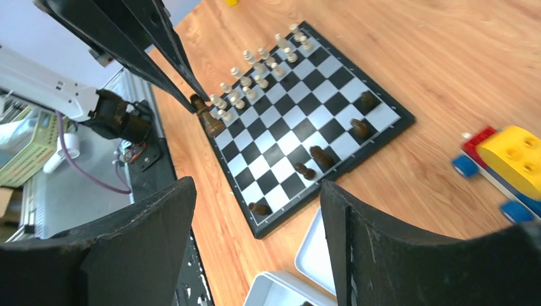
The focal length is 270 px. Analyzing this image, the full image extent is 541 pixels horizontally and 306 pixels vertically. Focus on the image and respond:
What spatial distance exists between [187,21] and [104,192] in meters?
0.494

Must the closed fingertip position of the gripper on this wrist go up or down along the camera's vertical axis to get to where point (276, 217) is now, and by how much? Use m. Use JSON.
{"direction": "down", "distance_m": 0.080}

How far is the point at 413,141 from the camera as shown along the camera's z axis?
0.362 metres

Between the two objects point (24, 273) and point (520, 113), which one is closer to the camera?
point (24, 273)

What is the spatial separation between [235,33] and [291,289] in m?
0.535

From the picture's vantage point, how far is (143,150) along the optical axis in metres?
0.635

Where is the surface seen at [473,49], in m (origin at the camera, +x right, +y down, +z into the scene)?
(0.275, -0.136, 0.362)

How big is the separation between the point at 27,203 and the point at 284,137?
2.964ft

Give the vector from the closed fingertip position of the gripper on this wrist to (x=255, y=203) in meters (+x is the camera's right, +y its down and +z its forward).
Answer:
(-0.012, 0.058, 0.250)

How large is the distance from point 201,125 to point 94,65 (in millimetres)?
484

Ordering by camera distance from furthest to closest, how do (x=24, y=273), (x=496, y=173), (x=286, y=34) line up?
1. (x=286, y=34)
2. (x=496, y=173)
3. (x=24, y=273)

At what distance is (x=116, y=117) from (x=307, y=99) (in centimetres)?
39.2

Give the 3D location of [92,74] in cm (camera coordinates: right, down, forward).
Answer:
(-52.2, -22.9, 81.0)

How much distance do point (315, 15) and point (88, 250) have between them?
555 millimetres

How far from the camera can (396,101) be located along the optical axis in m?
0.375

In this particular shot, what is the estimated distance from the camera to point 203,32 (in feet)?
2.252

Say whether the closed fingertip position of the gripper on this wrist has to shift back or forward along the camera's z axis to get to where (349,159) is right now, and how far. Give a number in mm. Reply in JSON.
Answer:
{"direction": "forward", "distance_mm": 230}

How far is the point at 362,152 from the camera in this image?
0.375m

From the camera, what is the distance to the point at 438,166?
339mm

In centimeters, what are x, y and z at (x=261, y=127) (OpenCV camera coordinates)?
(-1.1, -4.1, 47.3)

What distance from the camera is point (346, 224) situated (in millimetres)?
99

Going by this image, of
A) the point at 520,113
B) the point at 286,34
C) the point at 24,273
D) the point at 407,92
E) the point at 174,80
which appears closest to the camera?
the point at 24,273

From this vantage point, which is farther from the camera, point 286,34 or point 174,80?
point 174,80

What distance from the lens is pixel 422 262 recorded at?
0.051m

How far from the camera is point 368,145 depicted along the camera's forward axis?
374 mm

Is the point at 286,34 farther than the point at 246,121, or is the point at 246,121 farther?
the point at 286,34

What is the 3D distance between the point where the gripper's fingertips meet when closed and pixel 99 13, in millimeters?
154
